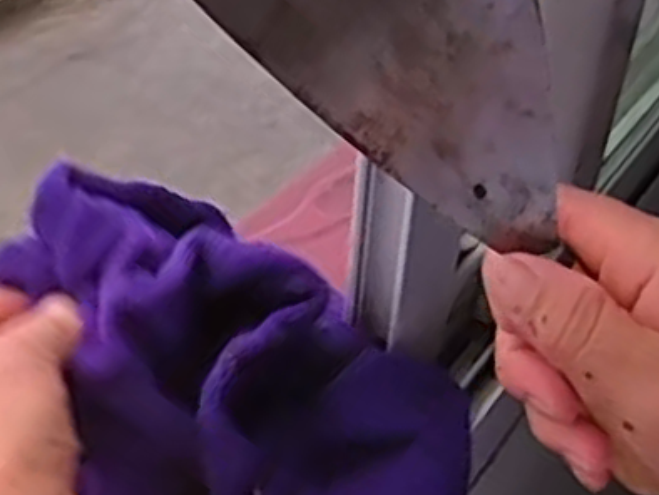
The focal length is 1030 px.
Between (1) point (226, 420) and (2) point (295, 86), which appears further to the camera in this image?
(1) point (226, 420)

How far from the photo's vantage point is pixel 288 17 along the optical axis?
0.867 feet

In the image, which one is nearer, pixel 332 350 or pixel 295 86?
pixel 295 86

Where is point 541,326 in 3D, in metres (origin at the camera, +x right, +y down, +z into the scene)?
(0.055, 0.021, 0.267)

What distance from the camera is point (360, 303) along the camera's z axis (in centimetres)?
42.9

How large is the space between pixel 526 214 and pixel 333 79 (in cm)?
6.4

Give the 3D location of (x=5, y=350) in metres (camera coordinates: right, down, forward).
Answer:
(-0.096, 0.030, 0.330)

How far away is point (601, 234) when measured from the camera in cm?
27.7

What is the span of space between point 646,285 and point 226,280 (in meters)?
0.156

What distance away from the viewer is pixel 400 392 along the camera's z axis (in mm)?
410

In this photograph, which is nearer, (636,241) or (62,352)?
(636,241)

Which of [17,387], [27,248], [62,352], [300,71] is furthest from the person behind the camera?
[27,248]

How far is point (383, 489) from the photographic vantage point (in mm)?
386

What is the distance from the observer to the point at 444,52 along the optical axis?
0.260 m

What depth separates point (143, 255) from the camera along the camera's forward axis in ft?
1.268

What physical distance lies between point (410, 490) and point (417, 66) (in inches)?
7.31

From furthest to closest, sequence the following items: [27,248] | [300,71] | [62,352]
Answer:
[27,248]
[62,352]
[300,71]

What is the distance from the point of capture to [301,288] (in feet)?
1.201

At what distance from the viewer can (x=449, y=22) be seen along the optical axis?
10.05 inches

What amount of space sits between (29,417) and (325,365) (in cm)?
12.3

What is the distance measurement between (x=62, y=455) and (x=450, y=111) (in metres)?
0.149

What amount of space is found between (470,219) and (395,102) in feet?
0.129

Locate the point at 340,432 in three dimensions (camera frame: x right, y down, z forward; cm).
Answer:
(0.5, 6.7, 38.9)
